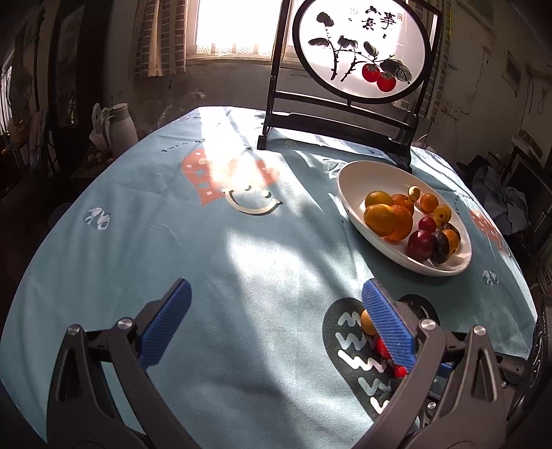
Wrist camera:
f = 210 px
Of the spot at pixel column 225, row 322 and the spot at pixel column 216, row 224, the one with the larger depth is the spot at pixel column 216, row 224.
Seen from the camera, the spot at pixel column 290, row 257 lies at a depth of 8.7 inches.
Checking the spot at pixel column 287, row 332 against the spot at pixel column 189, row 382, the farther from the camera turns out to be the spot at pixel column 287, row 332.
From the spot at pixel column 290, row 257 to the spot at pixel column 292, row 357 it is 4.1 inches.
